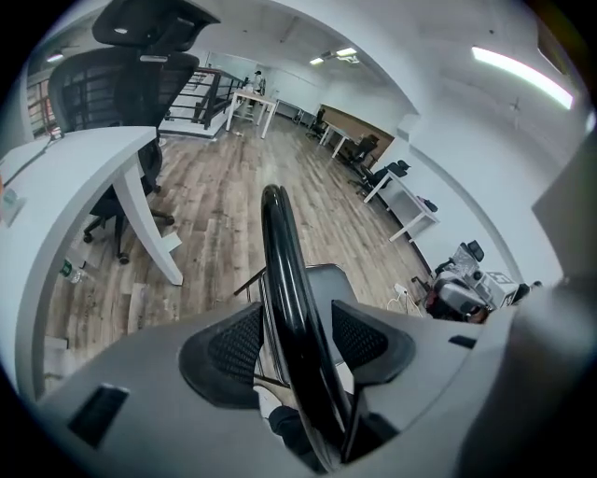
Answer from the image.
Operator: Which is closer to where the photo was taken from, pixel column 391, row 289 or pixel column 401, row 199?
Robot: pixel column 391, row 289
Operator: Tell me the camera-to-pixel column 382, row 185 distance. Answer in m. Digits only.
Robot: 2.22
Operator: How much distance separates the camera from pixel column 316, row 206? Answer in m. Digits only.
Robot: 1.57
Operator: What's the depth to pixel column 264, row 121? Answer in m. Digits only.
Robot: 2.79
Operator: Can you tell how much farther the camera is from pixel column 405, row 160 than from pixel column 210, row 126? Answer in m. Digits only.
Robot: 0.52
